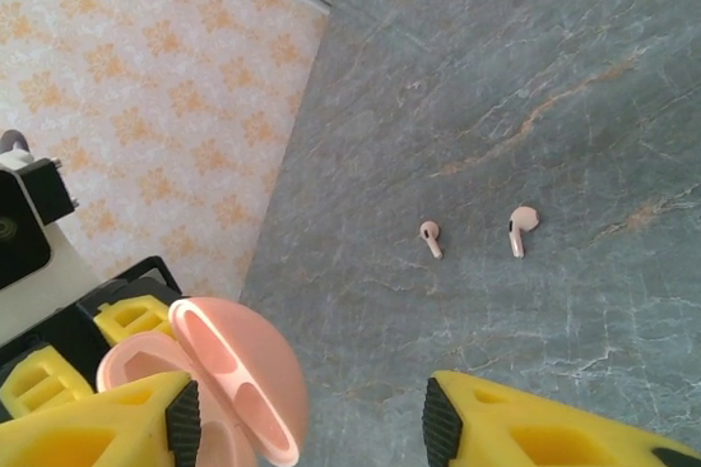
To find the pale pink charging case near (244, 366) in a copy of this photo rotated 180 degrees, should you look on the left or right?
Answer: Right.
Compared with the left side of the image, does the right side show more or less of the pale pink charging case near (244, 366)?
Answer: Less.
